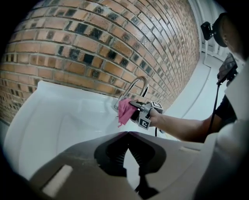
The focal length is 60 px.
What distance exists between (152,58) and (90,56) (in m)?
0.387

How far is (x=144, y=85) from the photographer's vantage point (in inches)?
8.86

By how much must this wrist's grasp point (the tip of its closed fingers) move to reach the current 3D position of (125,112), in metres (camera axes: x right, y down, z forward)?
(-0.006, 0.012, 0.226)

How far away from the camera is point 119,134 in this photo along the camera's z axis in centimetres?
8.7

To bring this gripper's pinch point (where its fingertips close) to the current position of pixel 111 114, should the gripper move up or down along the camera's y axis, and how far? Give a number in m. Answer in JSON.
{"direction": "down", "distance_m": 0.031}

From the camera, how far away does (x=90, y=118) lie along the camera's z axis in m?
0.280

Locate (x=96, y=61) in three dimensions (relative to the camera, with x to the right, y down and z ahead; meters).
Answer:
(-0.143, -0.195, 0.238)

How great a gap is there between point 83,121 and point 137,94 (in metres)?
0.431

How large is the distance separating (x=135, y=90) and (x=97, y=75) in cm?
29.9

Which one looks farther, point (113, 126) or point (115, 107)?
point (115, 107)

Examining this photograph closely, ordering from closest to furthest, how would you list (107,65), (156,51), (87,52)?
(87,52) < (107,65) < (156,51)

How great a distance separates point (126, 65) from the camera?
1.030 feet

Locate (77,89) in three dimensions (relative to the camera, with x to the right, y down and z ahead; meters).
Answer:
(-0.269, -0.066, 0.274)

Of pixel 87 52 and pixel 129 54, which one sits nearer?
pixel 87 52

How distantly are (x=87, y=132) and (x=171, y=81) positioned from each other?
94.4 cm

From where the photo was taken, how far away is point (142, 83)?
0.446m

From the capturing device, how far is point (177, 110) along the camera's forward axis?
103.4 centimetres

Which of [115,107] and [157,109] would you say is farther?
[115,107]

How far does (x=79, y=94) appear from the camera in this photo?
276mm

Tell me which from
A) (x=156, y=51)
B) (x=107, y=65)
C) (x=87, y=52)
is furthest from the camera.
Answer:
(x=156, y=51)

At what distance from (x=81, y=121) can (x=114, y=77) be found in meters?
0.302

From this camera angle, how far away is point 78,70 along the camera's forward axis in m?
0.225

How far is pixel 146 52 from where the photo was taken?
0.975 feet

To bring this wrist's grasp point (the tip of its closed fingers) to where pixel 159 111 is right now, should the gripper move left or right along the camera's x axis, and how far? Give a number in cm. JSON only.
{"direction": "right", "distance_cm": 16.6}

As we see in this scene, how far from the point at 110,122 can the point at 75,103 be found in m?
0.229

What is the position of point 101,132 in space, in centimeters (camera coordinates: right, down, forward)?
(-13.8, 18.2, 30.6)

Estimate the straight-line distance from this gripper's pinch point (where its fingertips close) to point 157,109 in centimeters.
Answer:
22.5
